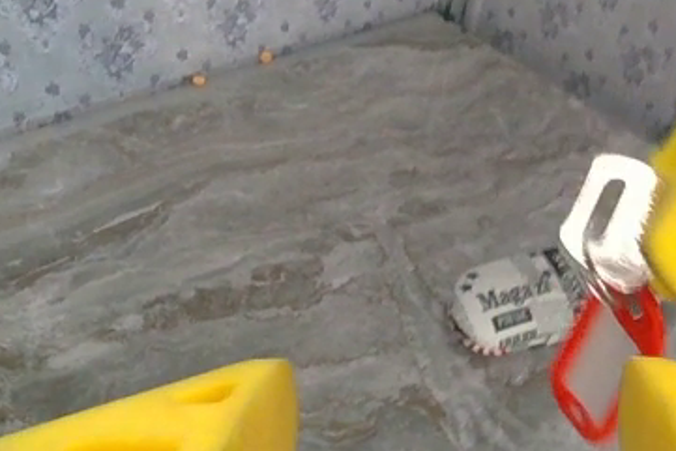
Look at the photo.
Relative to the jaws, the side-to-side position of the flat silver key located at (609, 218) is 30 millimeters to the right.
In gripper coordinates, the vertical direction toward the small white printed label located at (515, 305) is down.
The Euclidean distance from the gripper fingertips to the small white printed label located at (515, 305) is 387 millimeters.
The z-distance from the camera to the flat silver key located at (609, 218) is 147 millimeters.
